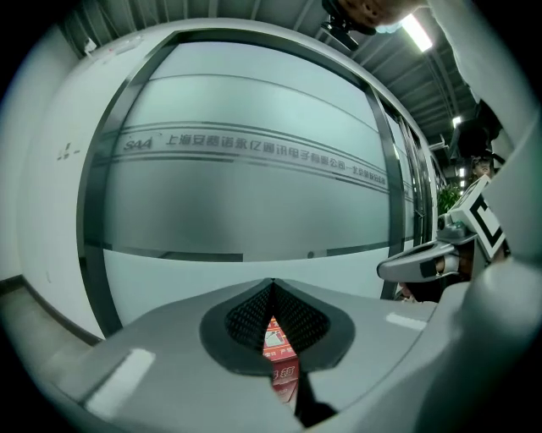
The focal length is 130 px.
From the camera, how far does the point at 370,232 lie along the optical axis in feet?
2.521

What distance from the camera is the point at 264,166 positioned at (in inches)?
22.52

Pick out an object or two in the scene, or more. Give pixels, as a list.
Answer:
- red box (279, 348)

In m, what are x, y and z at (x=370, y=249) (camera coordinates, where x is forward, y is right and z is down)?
(0.766, 0.714, 0.242)

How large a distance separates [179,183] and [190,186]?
0.170ft

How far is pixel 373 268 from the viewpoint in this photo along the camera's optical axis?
2.537 feet

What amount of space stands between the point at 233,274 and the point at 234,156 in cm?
52.6

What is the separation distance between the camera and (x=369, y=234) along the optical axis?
76.5 cm

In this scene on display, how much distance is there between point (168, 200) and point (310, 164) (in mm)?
699

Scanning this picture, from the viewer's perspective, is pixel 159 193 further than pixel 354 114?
No

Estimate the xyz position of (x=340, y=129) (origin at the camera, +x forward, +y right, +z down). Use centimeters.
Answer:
(73.2, 49.1, -60.3)

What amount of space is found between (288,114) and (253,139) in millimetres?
288

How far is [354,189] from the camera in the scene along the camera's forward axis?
732mm

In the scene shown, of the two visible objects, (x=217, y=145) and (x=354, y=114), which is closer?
(x=217, y=145)

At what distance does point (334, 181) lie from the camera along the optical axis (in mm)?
686

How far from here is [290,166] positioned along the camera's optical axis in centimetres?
61.0

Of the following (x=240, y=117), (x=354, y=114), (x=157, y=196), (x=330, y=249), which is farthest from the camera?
(x=354, y=114)

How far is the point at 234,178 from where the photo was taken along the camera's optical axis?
532 mm
